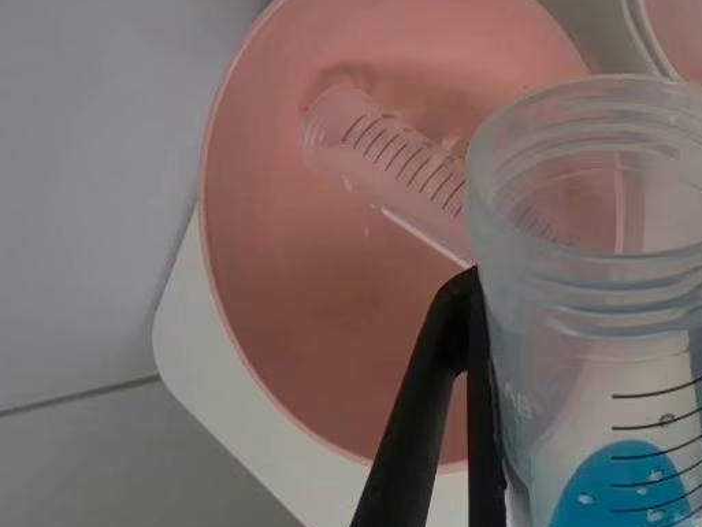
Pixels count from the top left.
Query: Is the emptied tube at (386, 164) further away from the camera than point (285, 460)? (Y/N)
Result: N
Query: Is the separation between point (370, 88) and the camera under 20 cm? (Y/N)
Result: N
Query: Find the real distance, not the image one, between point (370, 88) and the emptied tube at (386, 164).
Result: Approx. 39 mm
